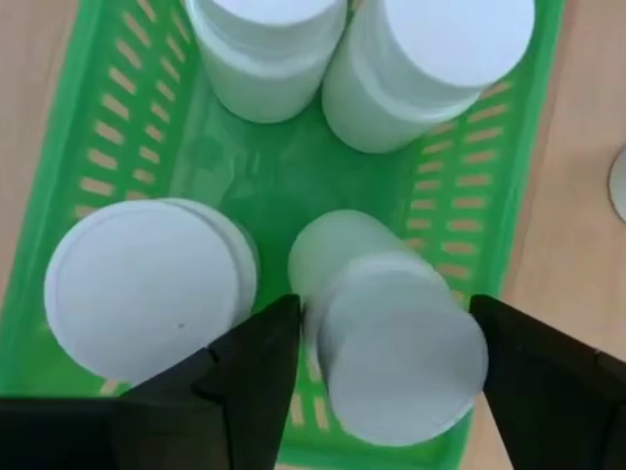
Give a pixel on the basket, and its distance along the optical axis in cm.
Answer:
[67, 196], 9.9 cm

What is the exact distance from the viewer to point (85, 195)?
0.106 meters

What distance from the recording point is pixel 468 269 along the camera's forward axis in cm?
11.9

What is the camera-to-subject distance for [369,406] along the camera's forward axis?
7.9cm

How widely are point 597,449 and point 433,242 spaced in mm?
90

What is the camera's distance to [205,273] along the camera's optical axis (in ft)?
0.278

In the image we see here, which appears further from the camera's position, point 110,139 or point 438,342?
point 110,139

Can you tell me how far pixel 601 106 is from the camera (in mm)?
179

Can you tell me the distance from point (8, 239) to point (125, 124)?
0.065 meters

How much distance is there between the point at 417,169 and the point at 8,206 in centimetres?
14.4

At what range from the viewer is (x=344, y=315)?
3.30 inches

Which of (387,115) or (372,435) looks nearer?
(372,435)

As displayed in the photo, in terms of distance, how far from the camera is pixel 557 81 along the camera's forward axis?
17.6 centimetres

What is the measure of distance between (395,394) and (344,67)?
86mm

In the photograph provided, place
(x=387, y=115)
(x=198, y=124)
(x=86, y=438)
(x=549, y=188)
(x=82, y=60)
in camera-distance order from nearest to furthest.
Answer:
(x=86, y=438) < (x=82, y=60) < (x=387, y=115) < (x=198, y=124) < (x=549, y=188)

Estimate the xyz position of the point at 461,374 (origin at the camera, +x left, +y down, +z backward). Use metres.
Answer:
(-0.029, 0.027, -0.080)

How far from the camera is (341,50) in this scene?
11.9cm

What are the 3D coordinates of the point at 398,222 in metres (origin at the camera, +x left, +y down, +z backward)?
(-0.033, -0.005, -0.163)
